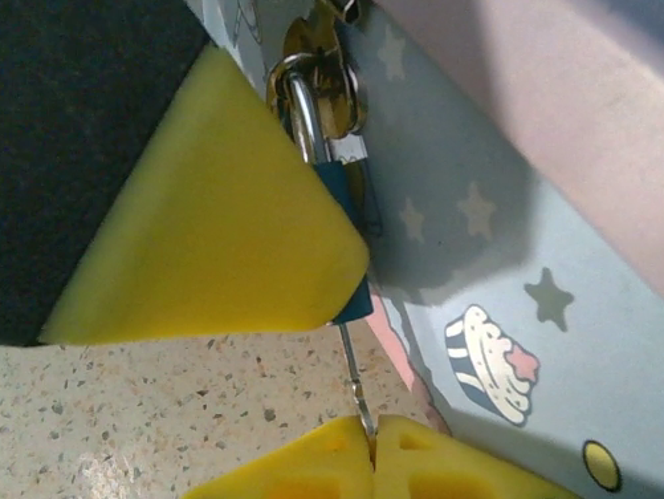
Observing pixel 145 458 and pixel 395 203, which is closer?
pixel 395 203

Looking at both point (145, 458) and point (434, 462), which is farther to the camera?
point (145, 458)

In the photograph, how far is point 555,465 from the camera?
64 mm

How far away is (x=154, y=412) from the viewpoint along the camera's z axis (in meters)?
0.160

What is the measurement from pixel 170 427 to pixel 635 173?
0.489ft

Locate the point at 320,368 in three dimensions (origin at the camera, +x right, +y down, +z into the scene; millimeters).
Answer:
(-3, 35, 154)

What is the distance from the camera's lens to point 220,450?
150 millimetres

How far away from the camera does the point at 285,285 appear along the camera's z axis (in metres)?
0.068

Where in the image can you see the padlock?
[345,194]

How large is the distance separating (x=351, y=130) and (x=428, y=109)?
0.021 metres

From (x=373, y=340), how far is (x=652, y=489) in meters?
0.105

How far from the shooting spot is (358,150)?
84 millimetres

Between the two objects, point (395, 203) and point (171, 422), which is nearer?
point (395, 203)

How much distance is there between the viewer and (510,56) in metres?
0.049

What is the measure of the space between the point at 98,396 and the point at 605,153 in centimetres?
16.6

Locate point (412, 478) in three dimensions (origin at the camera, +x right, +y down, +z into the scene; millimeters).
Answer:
(11, 31, 70)

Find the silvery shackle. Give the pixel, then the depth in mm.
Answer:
(301, 108), 85 mm

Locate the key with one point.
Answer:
[353, 373]

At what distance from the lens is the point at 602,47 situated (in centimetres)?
4.0

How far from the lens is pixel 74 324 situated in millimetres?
53
